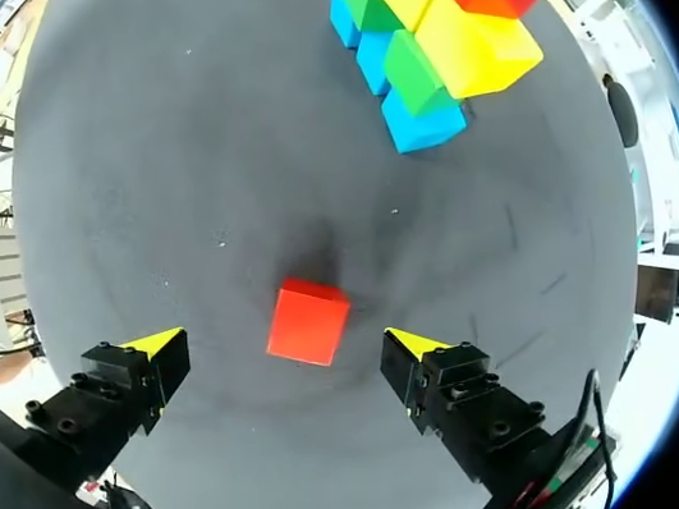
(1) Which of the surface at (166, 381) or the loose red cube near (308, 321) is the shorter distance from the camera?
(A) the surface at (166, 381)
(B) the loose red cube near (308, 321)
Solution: A
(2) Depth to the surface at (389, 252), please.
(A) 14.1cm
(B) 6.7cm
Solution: A
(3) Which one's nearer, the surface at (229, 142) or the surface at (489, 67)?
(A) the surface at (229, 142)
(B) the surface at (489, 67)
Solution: B
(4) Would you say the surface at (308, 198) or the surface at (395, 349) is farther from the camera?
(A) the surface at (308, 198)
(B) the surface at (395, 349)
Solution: A
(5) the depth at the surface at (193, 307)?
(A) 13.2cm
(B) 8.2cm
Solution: A
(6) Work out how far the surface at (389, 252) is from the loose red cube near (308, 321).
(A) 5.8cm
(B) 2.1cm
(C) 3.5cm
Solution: A
